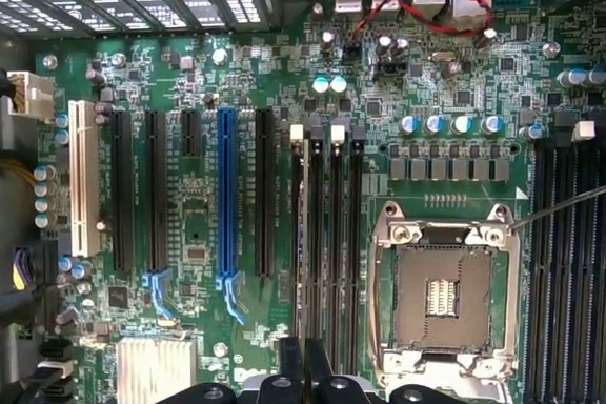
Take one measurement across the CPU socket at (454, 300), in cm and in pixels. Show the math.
Real span ~ 7.8 cm
Edges: (368, 296), (517, 303)
Span in pixels = sqrt((517 - 368)**2 + (303 - 296)**2) = 149 px
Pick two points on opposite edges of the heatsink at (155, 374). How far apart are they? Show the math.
Real span ~ 4.5 cm
Edges: (117, 374), (196, 374)
Span in pixels = 196 - 117 = 79 px
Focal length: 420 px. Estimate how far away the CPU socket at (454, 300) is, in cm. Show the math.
Distance from the camera = focal length * real span / span in pixels = 420 * 7.8 / 149 = 22.0 cm
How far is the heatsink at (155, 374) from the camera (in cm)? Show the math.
Distance from the camera = focal length * real span / span in pixels = 420 * 4.5 / 79 = 23.9 cm
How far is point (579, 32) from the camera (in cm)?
20.7
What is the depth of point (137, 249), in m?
0.240
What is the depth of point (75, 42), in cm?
23.8
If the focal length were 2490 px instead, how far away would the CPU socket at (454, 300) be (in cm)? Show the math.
Distance from the camera = focal length * real span / span in pixels = 2490 * 7.8 / 149 = 130.3 cm
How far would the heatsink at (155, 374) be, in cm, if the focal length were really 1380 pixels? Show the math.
Distance from the camera = focal length * real span / span in pixels = 1380 * 4.5 / 79 = 78.6 cm
